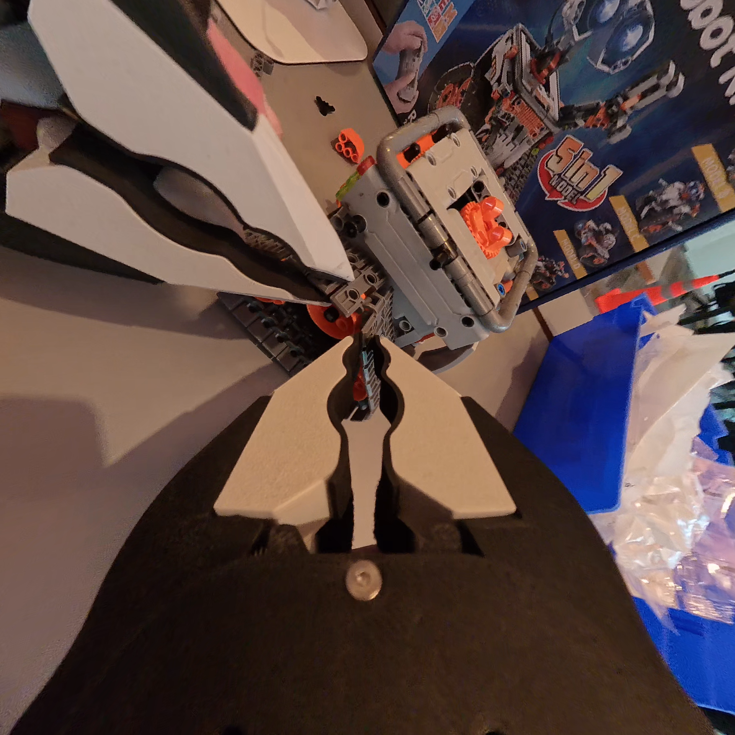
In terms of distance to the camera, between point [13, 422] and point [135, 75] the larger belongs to point [13, 422].
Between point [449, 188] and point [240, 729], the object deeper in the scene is point [449, 188].
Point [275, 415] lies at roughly 0.087 m from the camera.
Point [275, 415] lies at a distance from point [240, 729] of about 0.059 m.
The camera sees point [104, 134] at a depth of 0.077 m.
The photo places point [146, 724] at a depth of 0.037 m.
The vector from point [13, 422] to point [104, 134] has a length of 0.127 m.
